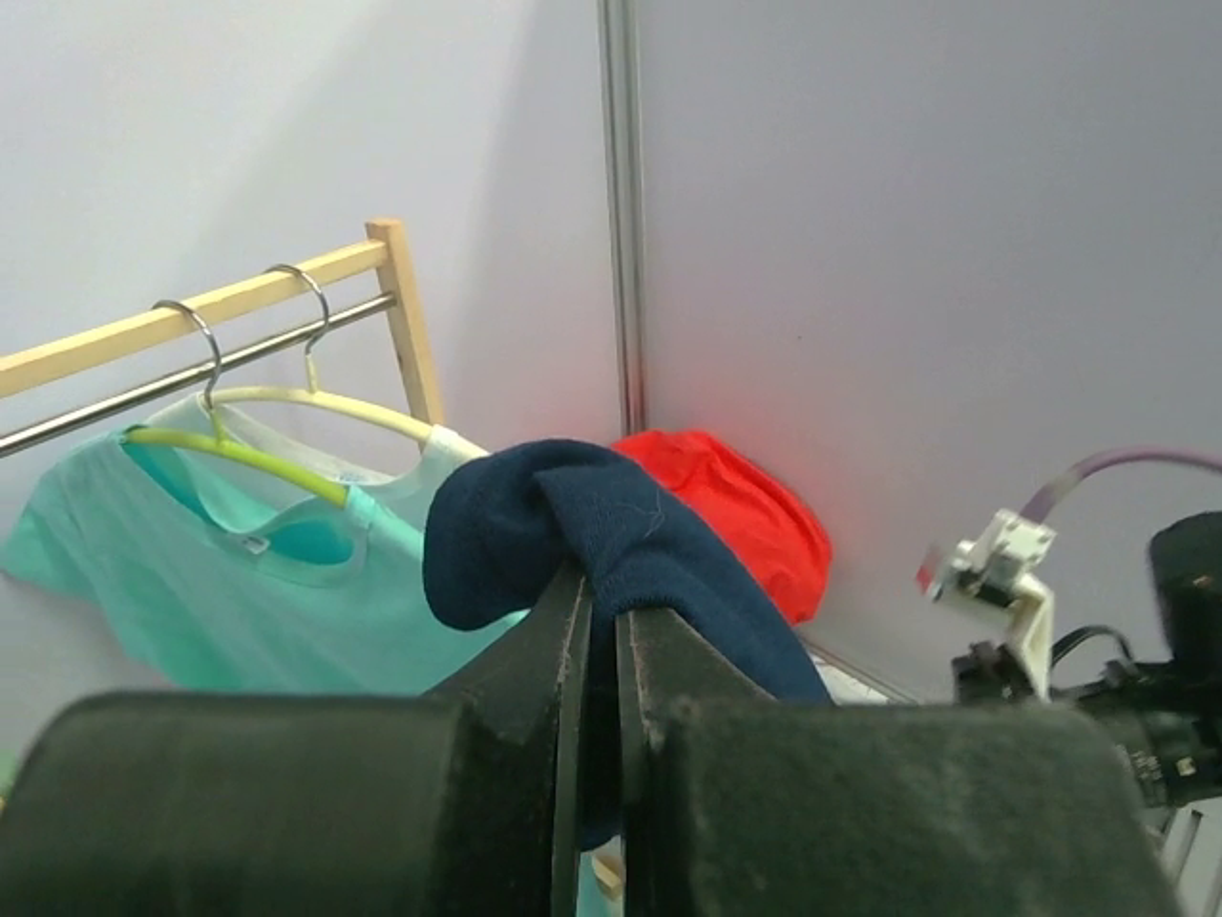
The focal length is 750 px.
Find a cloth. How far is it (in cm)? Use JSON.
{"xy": [770, 530], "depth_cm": 91.3}
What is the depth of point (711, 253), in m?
0.878
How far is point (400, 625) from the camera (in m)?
0.437
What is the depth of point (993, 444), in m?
0.729
